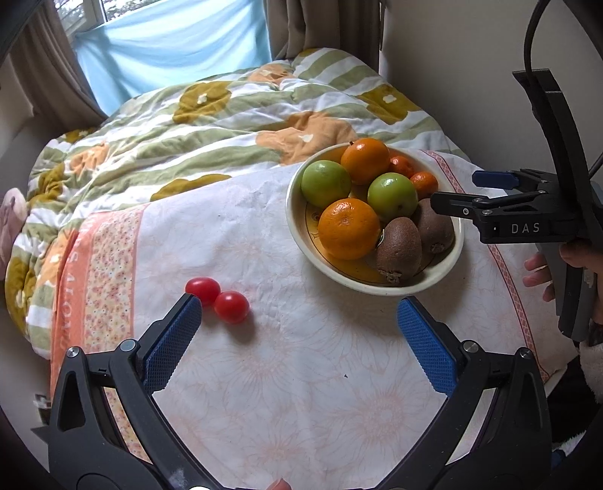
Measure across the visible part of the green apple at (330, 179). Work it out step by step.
True size ≈ 5.3 cm
Opposite edges: (302, 193), (347, 171)
Size in pixels = sqrt((347 - 302)^2 + (193 - 171)^2) = 50 px
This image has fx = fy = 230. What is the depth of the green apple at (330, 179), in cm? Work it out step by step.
Depth = focal length * true size / size in pixels = 230 * 5.3 / 50 = 24.4 cm
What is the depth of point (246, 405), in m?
0.162
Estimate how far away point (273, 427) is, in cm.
15.0
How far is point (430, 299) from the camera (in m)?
0.205
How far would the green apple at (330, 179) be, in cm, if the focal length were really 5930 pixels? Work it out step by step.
Depth = focal length * true size / size in pixels = 5930 * 5.3 / 50 = 628.6 cm
